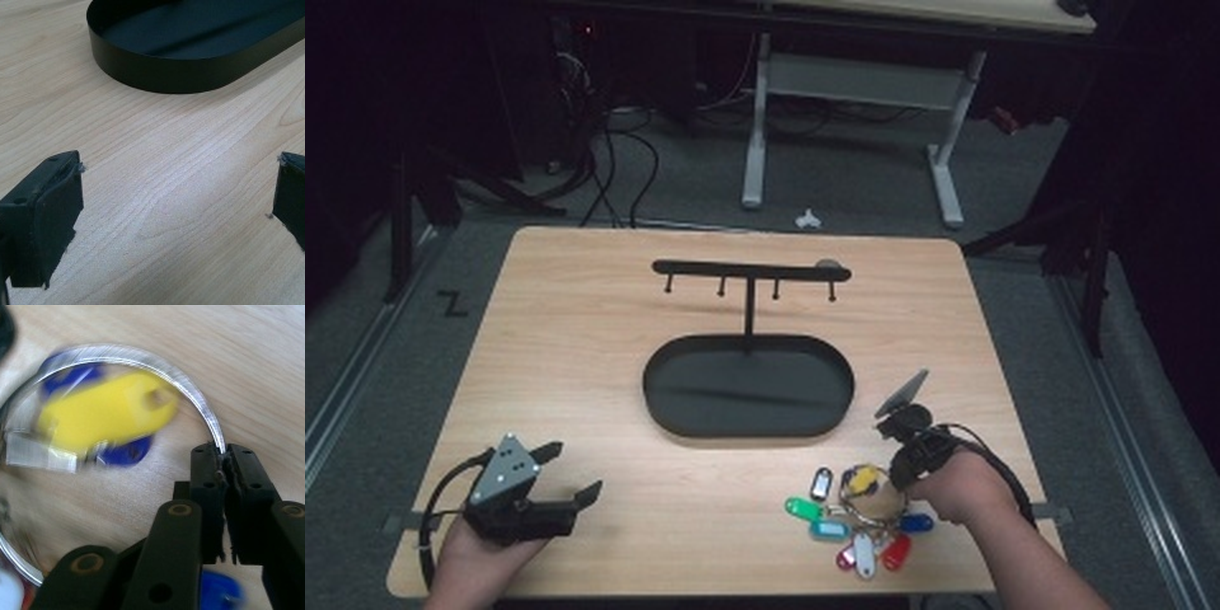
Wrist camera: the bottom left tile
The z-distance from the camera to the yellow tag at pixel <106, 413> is ten centimetres.
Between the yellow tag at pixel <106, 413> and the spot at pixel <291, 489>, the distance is eight centimetres.
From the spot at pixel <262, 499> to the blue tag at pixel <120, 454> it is six centimetres.
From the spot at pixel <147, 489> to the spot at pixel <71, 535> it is four centimetres.
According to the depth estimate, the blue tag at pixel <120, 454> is eleven centimetres from the camera.
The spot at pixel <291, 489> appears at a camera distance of ten centimetres.
